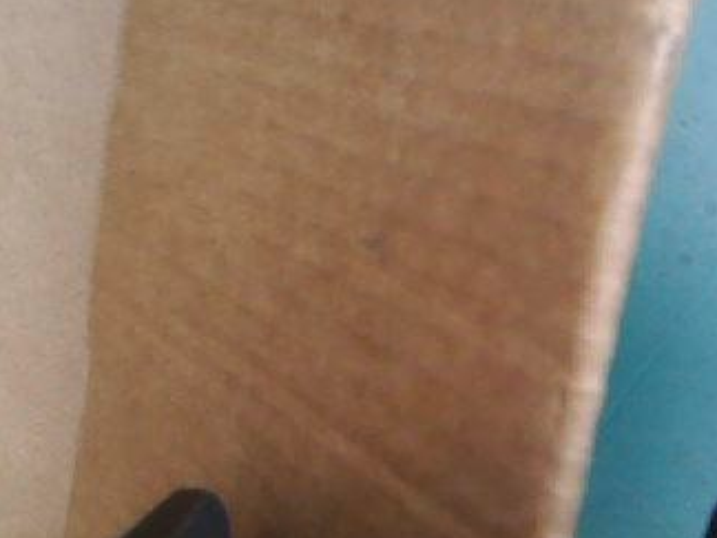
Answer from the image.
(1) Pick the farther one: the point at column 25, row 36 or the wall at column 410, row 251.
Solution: point at column 25, row 36
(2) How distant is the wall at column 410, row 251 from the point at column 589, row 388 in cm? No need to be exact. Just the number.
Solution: 3
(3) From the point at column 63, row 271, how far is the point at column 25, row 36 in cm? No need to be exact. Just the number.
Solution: 4
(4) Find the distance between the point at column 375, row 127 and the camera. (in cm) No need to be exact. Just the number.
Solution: 11
